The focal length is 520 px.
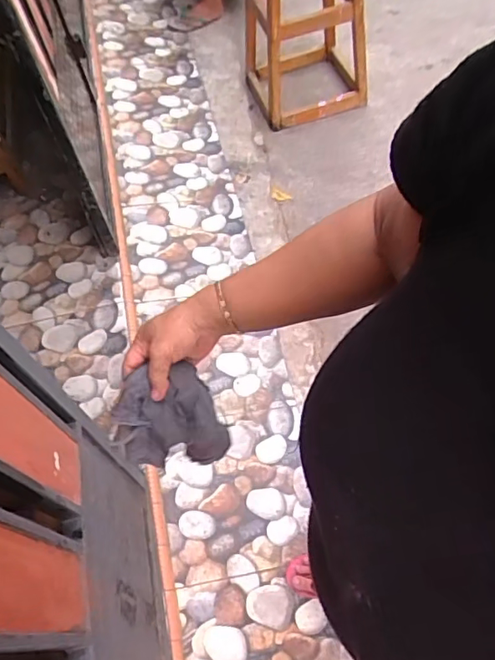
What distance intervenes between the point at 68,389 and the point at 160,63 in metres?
1.38

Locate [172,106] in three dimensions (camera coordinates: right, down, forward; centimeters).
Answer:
(-26.6, -78.1, 192.3)

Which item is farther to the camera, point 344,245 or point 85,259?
point 85,259

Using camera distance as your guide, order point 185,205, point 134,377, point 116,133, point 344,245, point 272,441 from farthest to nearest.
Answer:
point 116,133 > point 185,205 > point 272,441 > point 134,377 > point 344,245

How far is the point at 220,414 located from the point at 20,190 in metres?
0.95

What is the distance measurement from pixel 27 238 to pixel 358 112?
1.17 m

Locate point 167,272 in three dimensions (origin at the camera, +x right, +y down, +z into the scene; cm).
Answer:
(-22.7, -15.7, 148.8)

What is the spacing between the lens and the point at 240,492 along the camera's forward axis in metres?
1.17

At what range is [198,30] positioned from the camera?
2164mm

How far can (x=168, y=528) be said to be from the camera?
43.60 inches

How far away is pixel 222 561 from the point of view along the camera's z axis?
3.532 ft

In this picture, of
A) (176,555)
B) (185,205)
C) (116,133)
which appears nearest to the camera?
(176,555)

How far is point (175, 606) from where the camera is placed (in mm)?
1012

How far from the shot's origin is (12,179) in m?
1.59

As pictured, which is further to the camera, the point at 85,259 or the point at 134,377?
the point at 85,259

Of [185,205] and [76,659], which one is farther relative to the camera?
[185,205]

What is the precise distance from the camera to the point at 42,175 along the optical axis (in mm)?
1608

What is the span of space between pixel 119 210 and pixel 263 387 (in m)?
0.69

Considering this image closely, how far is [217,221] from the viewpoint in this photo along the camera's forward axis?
162.4cm

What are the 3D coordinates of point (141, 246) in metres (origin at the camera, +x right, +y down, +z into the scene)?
(-0.309, -0.237, 1.539)

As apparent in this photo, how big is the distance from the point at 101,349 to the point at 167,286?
26.6cm

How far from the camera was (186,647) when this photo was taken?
0.97 metres

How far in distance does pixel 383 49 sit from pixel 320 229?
1.96 m
